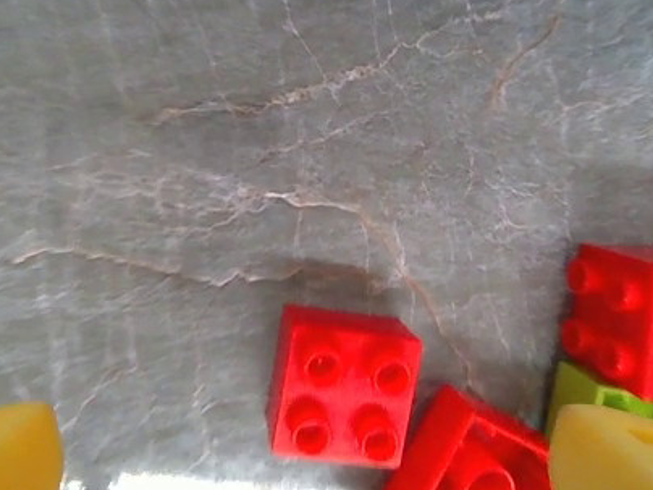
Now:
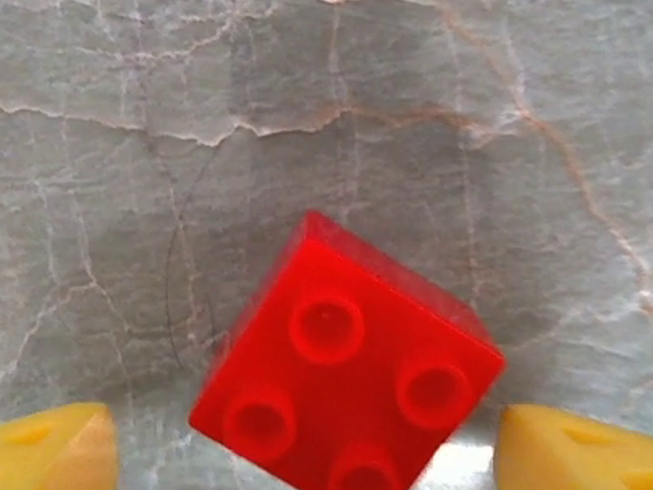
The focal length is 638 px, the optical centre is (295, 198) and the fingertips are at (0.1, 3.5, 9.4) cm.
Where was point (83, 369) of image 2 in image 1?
[121, 425]
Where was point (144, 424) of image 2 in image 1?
[158, 462]
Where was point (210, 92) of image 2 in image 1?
[222, 254]
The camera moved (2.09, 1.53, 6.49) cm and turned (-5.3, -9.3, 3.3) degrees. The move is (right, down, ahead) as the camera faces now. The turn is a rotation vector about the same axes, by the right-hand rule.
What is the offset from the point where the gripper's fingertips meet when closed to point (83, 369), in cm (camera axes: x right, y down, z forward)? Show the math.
Match in image 1: (121, 425)
Lens distortion: small
Corrected for the turn = (121, 425) rotated by (5.3, 9.3, -3.3) degrees = (243, 361)
Shift in x = 243 - 83 = 160 px
Pixels from centre = 243 - 295 = -52 px
Depth = (focal length * move right - pixels from centre * move ahead) / shift = (638 * 2.09 - (-52) * 6.49) / 160 = (1333.42 - (-337.48)) / 160 = 1670.9 / 160 = 10.4 cm
Right of the camera = (x - centre x) * depth / focal length = (83 - 295) * 10.4 / 638 = -3.5 cm
Down from the camera = (y - centre y) * depth / focal length = (369 - 198) * 10.4 / 638 = 2.8 cm
From the fingertips = (right, down, depth) - fingertips = (-3.5, 2.8, 10.4) - (0.1, 3.5, 9.4) = (-3.6, -0.7, 1.0) cm
Would the fingertips close on that exact spot? maybe
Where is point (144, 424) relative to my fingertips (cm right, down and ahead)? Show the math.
Match in image 1: (158, 462)
Lens distortion: small
Corrected for the turn = (158, 462) rotated by (5.3, 9.3, -3.3) degrees = (279, 395)
Shift in x = 279 - 144 = 135 px
Pixels from centre = 279 - 295 = -16 px
Depth = (focal length * move right - pixels from centre * move ahead) / shift = (638 * 2.09 - (-16) * 6.49) / 135 = (1333.42 - (-103.84)) / 135 = 1437.26 / 135 = 10.6 cm
Right of the camera = (x - centre x) * depth / focal length = (144 - 295) * 10.6 / 638 = -2.5 cm
Down from the camera = (y - centre y) * depth / focal length = (424 - 198) * 10.6 / 638 = 3.8 cm
From the fingertips = (right, down, depth) - fingertips = (-2.5, 3.8, 10.6) - (0.1, 3.5, 9.4) = (-2.6, 0.3, 1.2) cm
Would the fingertips close on that exact spot? maybe
